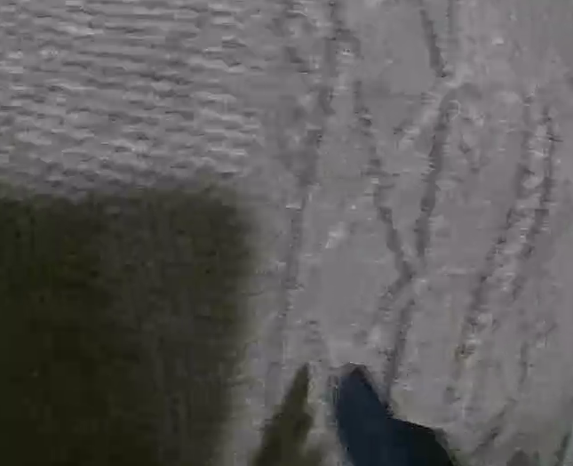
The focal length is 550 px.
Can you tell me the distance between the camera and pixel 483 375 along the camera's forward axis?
0.638 feet

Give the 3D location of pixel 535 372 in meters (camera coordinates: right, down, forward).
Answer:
(0.113, 0.059, 0.221)

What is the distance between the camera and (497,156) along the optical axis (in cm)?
17.1

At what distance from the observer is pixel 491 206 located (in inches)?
6.84

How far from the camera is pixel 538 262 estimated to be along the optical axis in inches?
7.86

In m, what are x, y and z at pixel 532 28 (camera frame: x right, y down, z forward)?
(0.104, -0.081, 0.197)

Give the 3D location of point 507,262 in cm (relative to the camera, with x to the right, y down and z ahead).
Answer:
(8.0, 1.0, 18.5)

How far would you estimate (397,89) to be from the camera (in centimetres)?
14.1

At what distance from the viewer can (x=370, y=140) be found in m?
0.137

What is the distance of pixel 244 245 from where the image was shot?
111mm

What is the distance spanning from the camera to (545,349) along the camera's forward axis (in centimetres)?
22.0

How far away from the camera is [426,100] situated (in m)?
0.149
